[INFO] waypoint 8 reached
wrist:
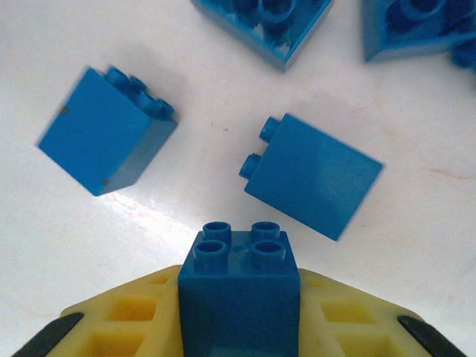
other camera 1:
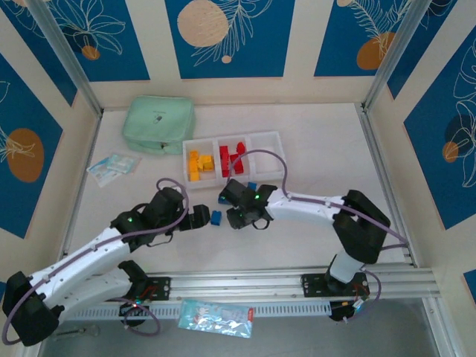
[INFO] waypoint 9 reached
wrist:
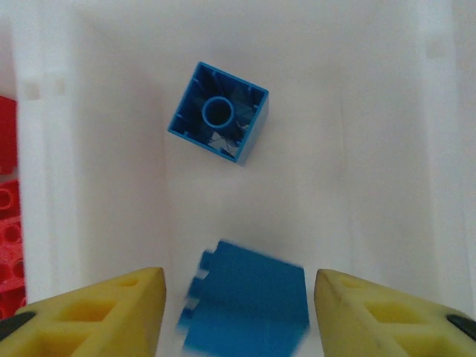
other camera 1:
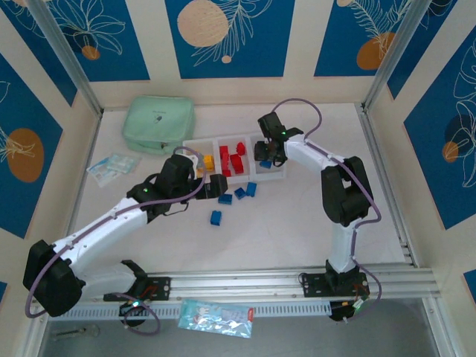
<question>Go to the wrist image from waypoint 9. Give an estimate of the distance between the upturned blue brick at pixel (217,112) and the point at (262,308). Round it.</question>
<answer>The distance from the upturned blue brick at pixel (217,112) to the point at (262,308) is 8cm.</answer>
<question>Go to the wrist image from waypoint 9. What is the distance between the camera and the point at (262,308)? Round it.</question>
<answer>Looking through the camera, the point at (262,308) is about 10cm away.</answer>
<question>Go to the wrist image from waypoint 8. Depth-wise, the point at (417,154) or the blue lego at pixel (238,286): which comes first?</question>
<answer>Of the point at (417,154) and the blue lego at pixel (238,286), the shallower in depth is the blue lego at pixel (238,286).</answer>
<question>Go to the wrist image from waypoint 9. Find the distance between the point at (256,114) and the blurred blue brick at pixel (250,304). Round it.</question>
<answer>A string stretched from the point at (256,114) to the blurred blue brick at pixel (250,304) would measure 7cm.</answer>
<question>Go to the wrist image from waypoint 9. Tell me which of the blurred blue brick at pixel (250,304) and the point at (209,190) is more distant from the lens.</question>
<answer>Comparing the point at (209,190) and the blurred blue brick at pixel (250,304), the more distant object is the point at (209,190).</answer>
